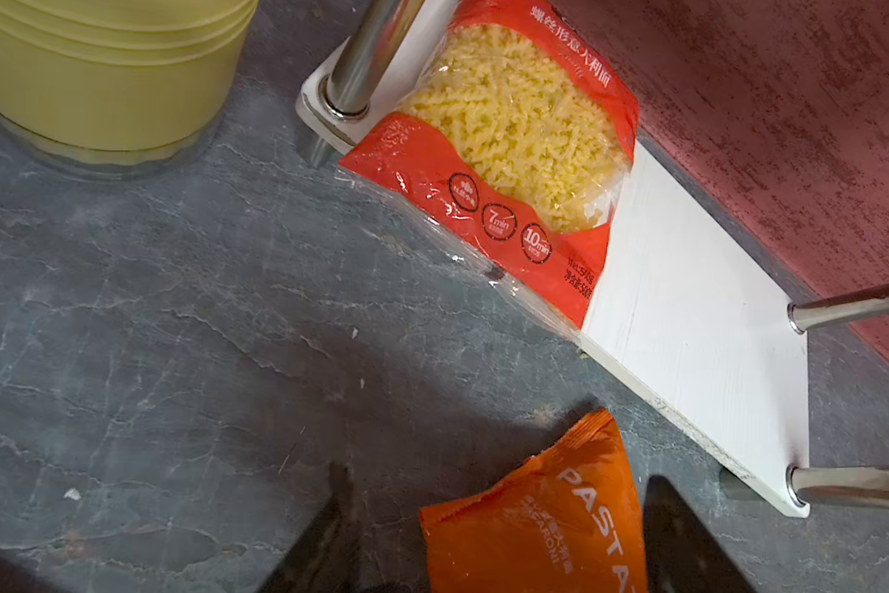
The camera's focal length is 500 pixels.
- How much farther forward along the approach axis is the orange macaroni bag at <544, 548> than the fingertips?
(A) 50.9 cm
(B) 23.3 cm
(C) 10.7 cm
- C
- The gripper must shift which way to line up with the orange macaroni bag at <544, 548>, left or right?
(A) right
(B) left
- A
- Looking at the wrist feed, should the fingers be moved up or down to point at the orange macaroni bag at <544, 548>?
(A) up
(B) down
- B
